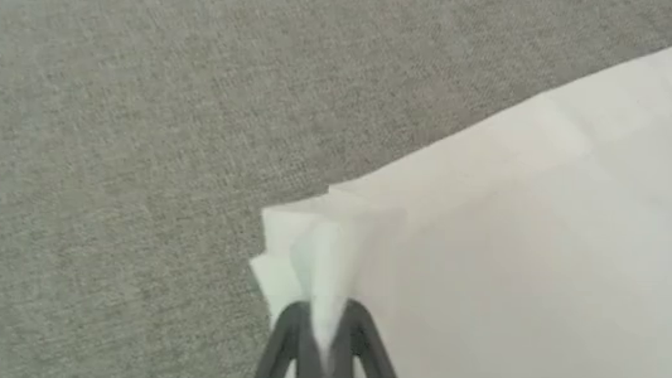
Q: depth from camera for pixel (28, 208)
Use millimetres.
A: 156 mm
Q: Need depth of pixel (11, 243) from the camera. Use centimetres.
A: 15.0 cm
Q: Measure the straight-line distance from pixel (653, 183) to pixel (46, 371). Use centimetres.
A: 15.5 cm
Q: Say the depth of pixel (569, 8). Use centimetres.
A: 20.4 cm
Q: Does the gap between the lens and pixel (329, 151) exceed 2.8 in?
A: Yes
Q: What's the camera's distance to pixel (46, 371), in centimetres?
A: 13.3 cm
